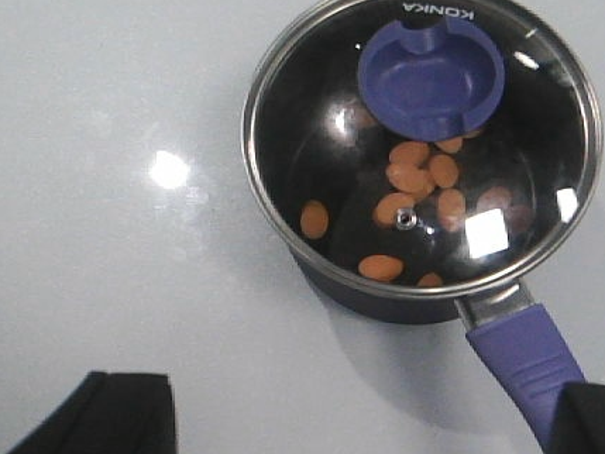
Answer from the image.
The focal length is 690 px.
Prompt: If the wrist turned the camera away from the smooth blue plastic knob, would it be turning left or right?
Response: left

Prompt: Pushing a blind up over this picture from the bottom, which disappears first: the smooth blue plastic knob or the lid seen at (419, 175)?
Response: the lid

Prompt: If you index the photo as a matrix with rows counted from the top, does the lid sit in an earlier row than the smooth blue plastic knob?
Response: no

